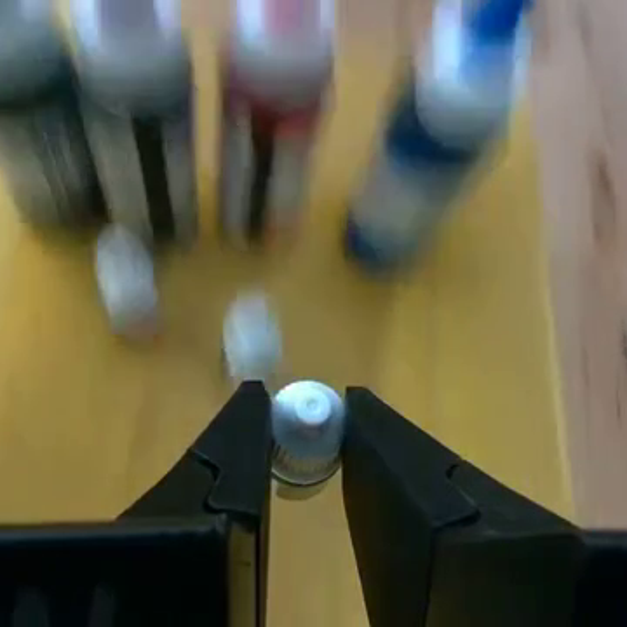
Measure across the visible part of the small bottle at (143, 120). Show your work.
Actual size ≈ 2.9 cm
Opposite edges: (87, 125), (191, 116)
Size in pixels = √((191 - 87)² + (125 - 116)²) = 104 px
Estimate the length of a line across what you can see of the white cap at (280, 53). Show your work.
Actual size ≈ 2.7 cm
Opposite edges: (230, 53), (333, 53)
Size in pixels = 333 - 230 = 103 px
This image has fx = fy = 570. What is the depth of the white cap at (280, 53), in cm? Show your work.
Depth = focal length × actual size / size in pixels = 570 × 2.7 / 103 = 14.9 cm
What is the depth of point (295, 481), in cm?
10.3
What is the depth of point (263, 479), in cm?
7.0
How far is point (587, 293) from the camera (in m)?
0.236
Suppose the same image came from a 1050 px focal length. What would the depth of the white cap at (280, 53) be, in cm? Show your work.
Depth = focal length × actual size / size in pixels = 1050 × 2.7 / 103 = 27.5 cm
